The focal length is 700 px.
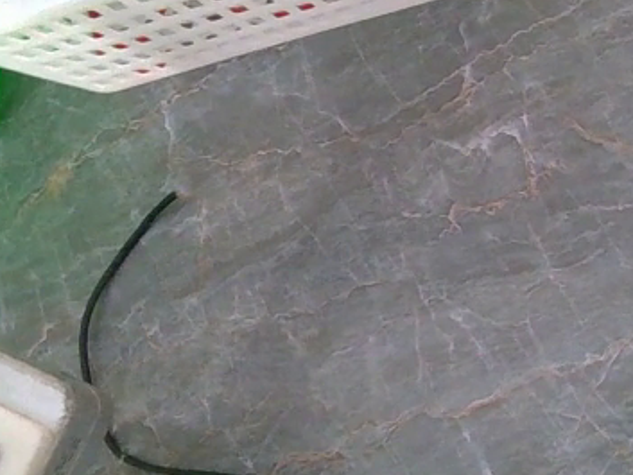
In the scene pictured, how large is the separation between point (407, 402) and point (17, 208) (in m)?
0.215

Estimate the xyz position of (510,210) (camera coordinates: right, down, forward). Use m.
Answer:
(0.070, -0.010, 0.247)

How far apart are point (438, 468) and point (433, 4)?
18.2 centimetres

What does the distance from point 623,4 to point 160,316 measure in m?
0.219

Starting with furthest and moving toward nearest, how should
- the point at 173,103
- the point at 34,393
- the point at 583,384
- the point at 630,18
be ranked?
the point at 173,103, the point at 630,18, the point at 583,384, the point at 34,393

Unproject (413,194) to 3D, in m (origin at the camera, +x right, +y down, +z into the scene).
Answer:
(0.037, -0.016, 0.265)

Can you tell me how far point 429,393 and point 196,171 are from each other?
14.2cm

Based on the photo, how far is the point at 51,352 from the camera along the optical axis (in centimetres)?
31.6

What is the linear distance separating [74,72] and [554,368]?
225 millimetres

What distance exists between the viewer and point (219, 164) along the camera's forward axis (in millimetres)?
308

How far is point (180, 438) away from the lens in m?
0.277

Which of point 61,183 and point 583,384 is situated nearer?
point 583,384

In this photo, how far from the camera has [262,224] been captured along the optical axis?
0.950 feet

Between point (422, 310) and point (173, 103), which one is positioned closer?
point (422, 310)

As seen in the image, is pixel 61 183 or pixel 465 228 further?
pixel 61 183

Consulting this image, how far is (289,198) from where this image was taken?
28.8cm

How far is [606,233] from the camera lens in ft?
0.756

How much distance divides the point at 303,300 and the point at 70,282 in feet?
0.378

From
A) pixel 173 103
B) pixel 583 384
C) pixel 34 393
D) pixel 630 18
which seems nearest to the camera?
pixel 34 393

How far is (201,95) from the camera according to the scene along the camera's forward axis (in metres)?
0.323

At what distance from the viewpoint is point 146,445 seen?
0.283 metres

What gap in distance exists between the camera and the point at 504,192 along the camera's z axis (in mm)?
250

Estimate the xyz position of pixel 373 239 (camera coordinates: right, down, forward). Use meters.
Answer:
(0.022, 0.001, 0.267)
